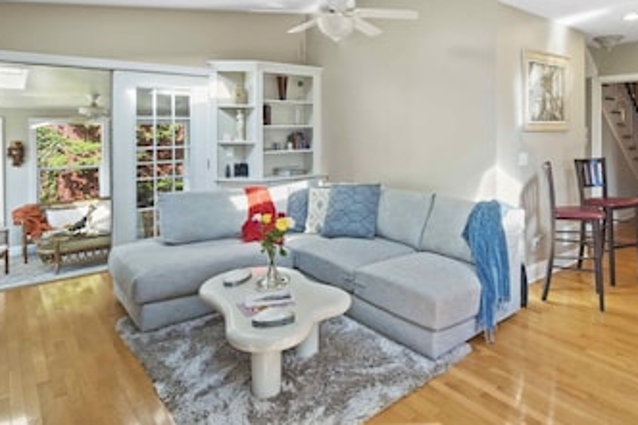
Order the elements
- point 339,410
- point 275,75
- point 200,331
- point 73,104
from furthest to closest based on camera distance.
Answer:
point 73,104 → point 275,75 → point 200,331 → point 339,410

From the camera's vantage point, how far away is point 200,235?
4.33 meters

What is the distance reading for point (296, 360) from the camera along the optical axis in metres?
3.02

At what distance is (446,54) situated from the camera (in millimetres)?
3894

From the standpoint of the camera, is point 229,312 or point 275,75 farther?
point 275,75

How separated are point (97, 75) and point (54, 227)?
1.84 meters

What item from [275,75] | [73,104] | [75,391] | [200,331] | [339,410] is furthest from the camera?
[73,104]

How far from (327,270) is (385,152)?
5.24ft

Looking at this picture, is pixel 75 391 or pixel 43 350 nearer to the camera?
pixel 75 391

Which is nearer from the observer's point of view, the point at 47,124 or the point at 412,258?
the point at 412,258

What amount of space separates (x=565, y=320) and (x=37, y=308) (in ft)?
13.6

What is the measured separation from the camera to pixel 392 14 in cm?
313

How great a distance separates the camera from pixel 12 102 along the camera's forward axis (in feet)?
21.8

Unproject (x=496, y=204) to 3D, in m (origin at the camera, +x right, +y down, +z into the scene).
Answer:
(1.31, -0.06, 3.22)

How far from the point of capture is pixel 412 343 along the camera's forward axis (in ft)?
9.92

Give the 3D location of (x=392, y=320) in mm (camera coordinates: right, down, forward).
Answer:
(525, 675, 3150)

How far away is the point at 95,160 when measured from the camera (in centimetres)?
727

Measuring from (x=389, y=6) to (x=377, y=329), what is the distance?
3.11 m

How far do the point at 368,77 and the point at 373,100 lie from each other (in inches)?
10.7

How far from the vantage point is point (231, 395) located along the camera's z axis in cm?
275

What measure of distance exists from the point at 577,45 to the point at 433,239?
2.66 metres

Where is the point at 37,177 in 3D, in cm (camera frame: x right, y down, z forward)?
(-355, -56, 694)

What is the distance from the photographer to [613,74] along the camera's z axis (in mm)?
5042
